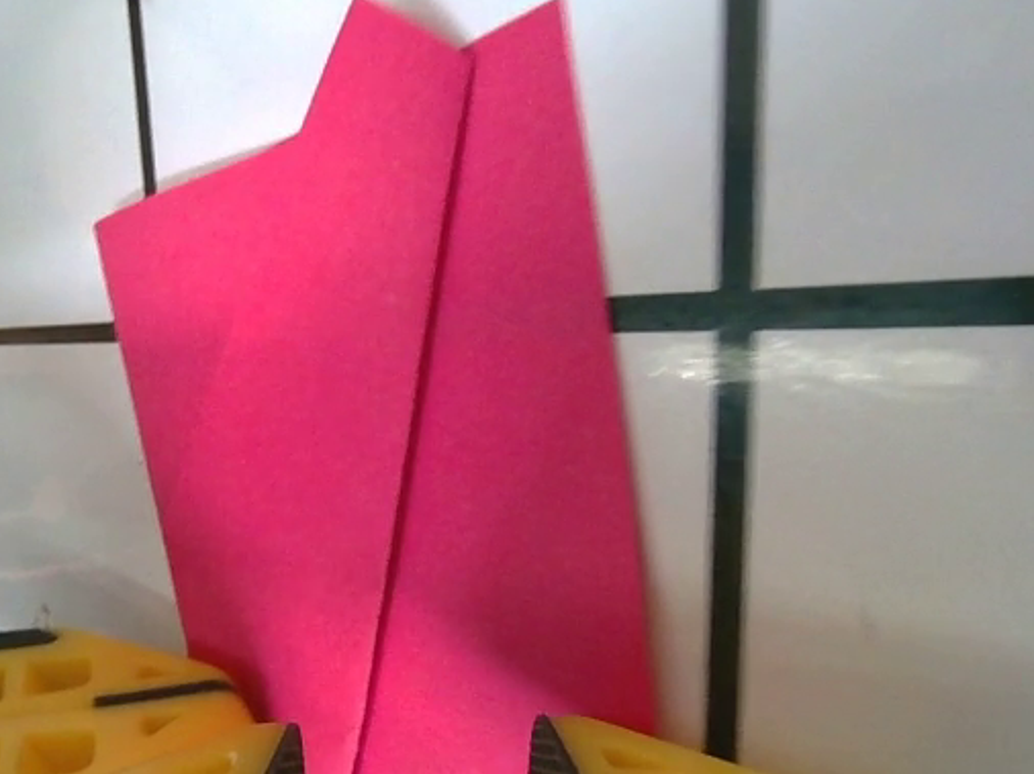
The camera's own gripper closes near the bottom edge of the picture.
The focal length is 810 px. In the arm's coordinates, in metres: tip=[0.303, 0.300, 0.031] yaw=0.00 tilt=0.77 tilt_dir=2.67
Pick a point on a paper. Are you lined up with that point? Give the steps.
Paper: pixel (270, 282)
Spot straight below the gripper: (504, 709)
Error right in the image ≈ -0.039 m
Error up in the image ≈ 0.057 m
Image right, in the arm's axes = (cos(yaw), sin(yaw)) = (cos(0.00), sin(0.00)) = (1.000, 0.000)
Image up, in the arm's axes = (-sin(yaw), cos(yaw)) = (0.000, 1.000)
Move = error right × image right + error up × image up = -0.039 × (1.000, 0.000) + 0.057 × (0.000, 1.000) = (-0.039, 0.057) m
Goal = tip + move = (0.303, 0.300) + (-0.039, 0.057) = (0.264, 0.357) m
Distance to move = √((-0.039)² + 0.057²) = 0.069 m
Lined up (within 0.02 m)? 0.069 ≥ 0.02, so no
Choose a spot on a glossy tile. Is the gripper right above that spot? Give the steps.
Glossy tile: pixel (902, 511)
Spot straight below the gripper: (504, 709)
Error right in the image ≈ 0.044 m
Error up in the image ≈ 0.031 m
Image right, in the arm's axes = (cos(yaw), sin(yaw)) = (cos(0.00), sin(0.00)) = (1.000, 0.000)
Image up, in the arm's axes = (-sin(yaw), cos(yaw)) = (0.000, 1.000)
Move = error right × image right + error up × image up = 0.044 × (1.000, 0.000) + 0.031 × (0.000, 1.000) = (0.044, 0.031) m
Goal = tip + move = (0.303, 0.300) + (0.044, 0.031) = (0.347, 0.331) m
Distance to move = √(0.044² + 0.031²) = 0.054 m
Lined up (within 0.02 m)? 0.054 ≥ 0.02, so no
